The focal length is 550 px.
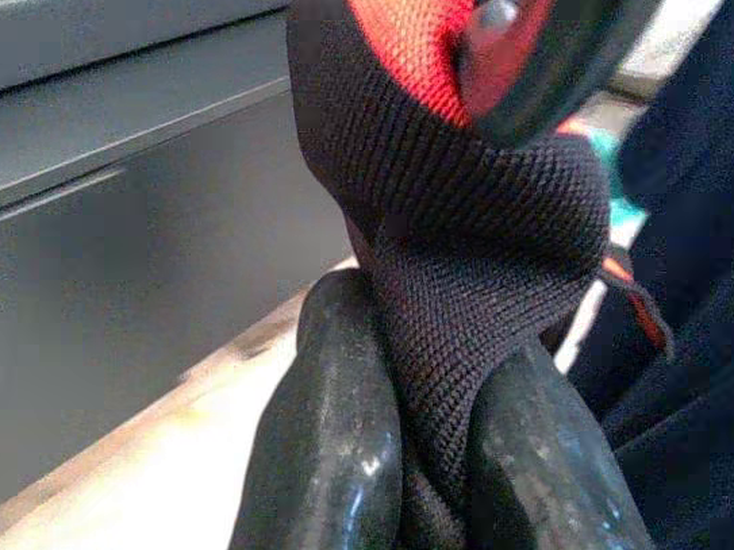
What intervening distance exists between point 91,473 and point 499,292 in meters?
0.942

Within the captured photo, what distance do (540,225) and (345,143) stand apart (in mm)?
24

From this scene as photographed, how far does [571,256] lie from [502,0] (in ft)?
0.097

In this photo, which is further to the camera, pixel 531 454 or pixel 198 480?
pixel 198 480

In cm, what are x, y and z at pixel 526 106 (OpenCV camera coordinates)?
(1.6, -1.7, 5.5)

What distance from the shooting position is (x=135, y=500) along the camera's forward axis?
0.811m

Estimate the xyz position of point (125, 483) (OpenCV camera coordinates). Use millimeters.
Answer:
(-366, 315, 831)

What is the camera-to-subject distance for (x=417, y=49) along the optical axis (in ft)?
0.191

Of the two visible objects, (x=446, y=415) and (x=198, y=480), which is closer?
(x=446, y=415)

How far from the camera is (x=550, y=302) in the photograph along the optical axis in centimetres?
6.4

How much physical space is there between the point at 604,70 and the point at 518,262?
0.91 inches

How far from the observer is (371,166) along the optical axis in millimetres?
63

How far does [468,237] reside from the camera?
64 millimetres

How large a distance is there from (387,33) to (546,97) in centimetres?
1.9

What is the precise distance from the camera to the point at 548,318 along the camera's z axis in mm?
64

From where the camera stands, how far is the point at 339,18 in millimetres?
62

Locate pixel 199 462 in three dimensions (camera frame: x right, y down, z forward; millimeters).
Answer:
(-260, 292, 854)

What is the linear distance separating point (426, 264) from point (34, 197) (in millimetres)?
465

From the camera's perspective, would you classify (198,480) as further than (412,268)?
Yes

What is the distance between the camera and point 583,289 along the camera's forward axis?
0.066 meters

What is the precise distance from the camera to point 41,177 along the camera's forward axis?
0.433m
